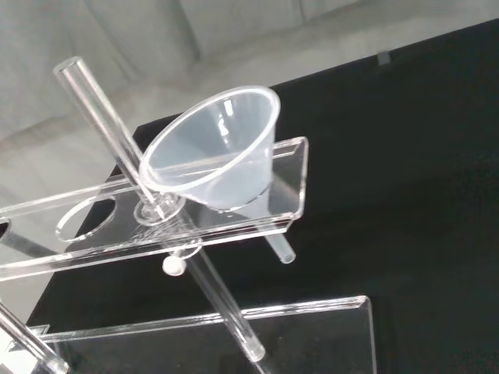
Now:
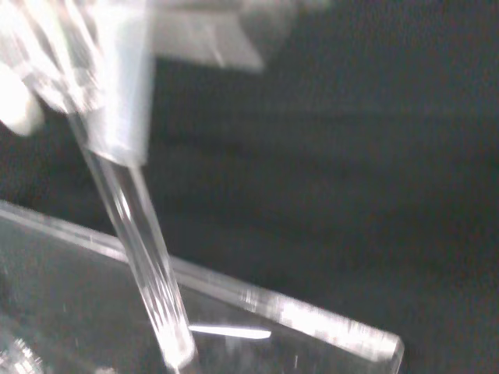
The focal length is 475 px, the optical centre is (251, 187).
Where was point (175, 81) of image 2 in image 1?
hidden
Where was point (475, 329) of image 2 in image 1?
[448, 357]
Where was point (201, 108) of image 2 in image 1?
hidden
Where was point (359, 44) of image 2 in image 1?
[329, 130]
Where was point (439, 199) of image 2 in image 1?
[410, 258]
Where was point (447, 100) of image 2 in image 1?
[404, 167]
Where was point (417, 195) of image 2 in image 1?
[394, 258]
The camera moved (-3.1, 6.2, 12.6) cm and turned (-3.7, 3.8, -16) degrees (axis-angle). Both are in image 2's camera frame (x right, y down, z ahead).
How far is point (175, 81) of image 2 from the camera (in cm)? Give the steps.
In image 1: hidden, so can't triangulate
Depth: about 50.4 cm
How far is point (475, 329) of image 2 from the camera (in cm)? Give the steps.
In image 1: (448, 357)
Lens distortion: small
Without the rotation = (448, 357) rotated by (3.7, -3.8, 16) degrees = (361, 361)
Disparity in x = 361 - 475 = -114 px
Pixels from centre = 361 - 251 = 110 px
Depth = (focal length * move right - pixels from centre * move ahead) / disparity = (475 * (-3.1) - 110 * 12.6) / (-114) = (-1472.5 - 1386) / (-114) = -2858.5 / (-114) = 25.1 cm
